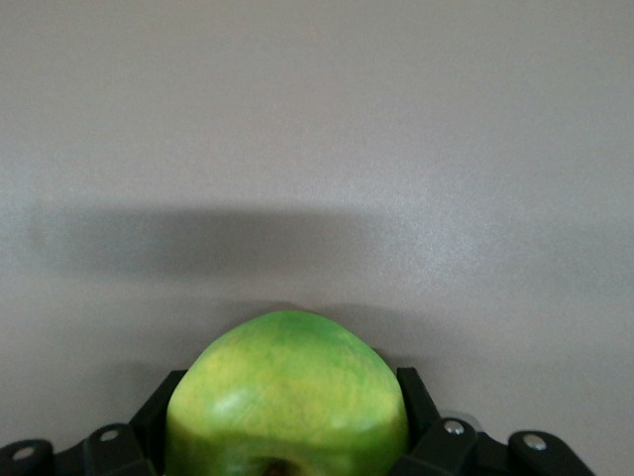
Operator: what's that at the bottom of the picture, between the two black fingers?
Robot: it's a green apple.
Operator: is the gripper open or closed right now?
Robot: open, with its fingers apart around the fruit
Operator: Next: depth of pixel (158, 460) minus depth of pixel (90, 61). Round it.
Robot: -5cm
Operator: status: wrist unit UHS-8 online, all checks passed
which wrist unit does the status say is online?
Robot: UHS-8
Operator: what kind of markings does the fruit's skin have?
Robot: it has mottled yellowish patches over the green.
